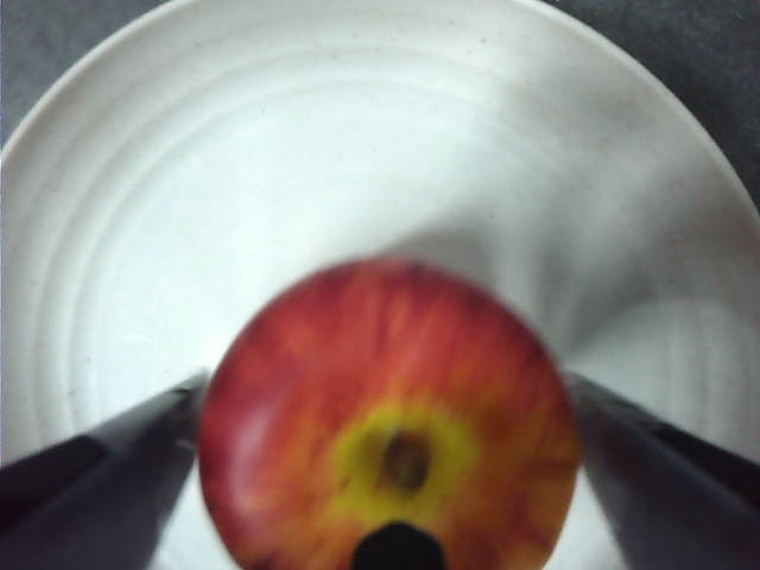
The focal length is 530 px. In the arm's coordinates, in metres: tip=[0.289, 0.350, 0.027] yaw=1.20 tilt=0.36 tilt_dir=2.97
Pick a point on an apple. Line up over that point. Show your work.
Apple: pixel (384, 397)
Going straight down, the gripper lands at: (388, 386)
Gap right in the picture ≈ 0.003 m
Gap up in the picture ≈ 0.009 m (measured in the arm's xy plane; from this camera angle, the point appears below the landing spot)
Picture right, in the arm's axes = (cos(yaw), sin(yaw)) = (cos(1.20), sin(1.20)) = (0.362, 0.932)
Picture up, in the arm's axes = (-sin(yaw), cos(yaw)) = (-0.932, 0.362)
Move = gap right × picture right + gap up × picture up = 0.003 × (0.362, 0.932) + 0.009 × (-0.932, 0.362) = (-0.007, 0.006) m
New position = tip + move = (0.289, 0.350) + (-0.007, 0.006) = (0.282, 0.356) m
Length of the move = √((-0.007)² + 0.006²) = 0.009 m
Lined up before moving (within 0.02 m)? 0.009 < 0.02, so yes
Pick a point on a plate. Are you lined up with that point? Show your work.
Plate: pixel (239, 145)
Going straight down, the gripper lands at: (388, 386)
Gap right in the picture ≈ -0.038 m
Gap up in the picture ≈ 0.060 m
Picture right, in the arm's axes = (cos(yaw), sin(yaw)) = (cos(1.20), sin(1.20)) = (0.362, 0.932)
Picture up, in the arm's axes = (-sin(yaw), cos(yaw)) = (-0.932, 0.362)
Move = gap right × picture right + gap up × picture up = -0.038 × (0.362, 0.932) + 0.060 × (-0.932, 0.362) = (-0.070, -0.014) m
New position = tip + move = (0.289, 0.350) + (-0.070, -0.014) = (0.219, 0.336) m
Length of the move = √((-0.070)² + (-0.014)²) = 0.071 m
Lined up (within 0.02 m)? 0.071 ≥ 0.02, so no
